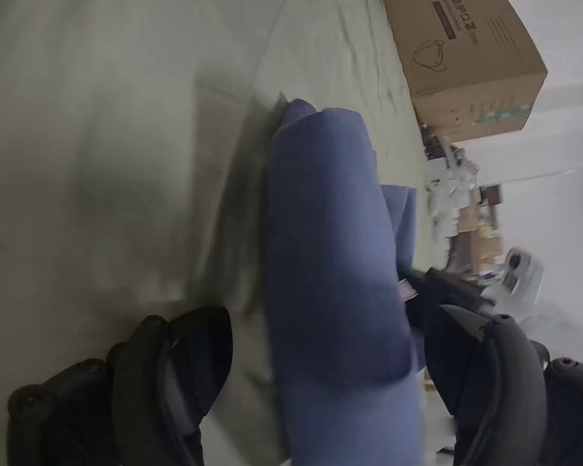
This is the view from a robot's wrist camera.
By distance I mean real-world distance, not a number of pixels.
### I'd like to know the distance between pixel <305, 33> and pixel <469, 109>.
0.874 m.

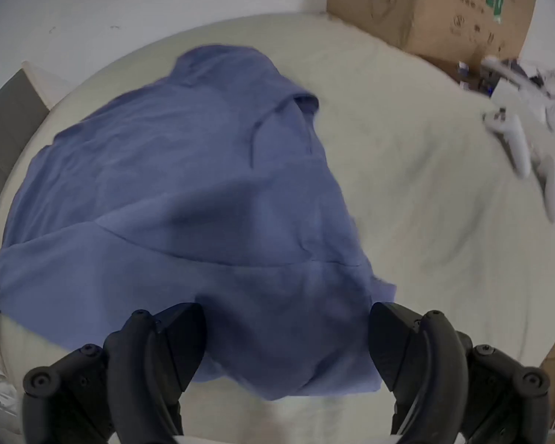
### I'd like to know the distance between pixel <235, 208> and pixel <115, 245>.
0.136 m.

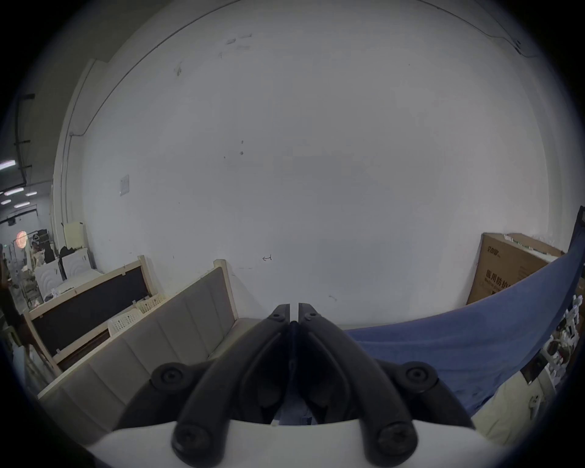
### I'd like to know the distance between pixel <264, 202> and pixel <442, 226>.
0.893 m.

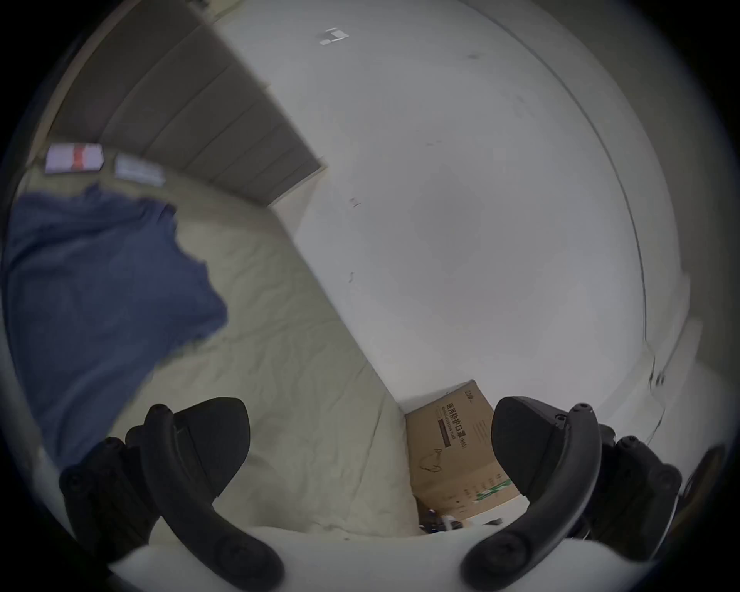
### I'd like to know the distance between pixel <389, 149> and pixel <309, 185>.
0.434 m.

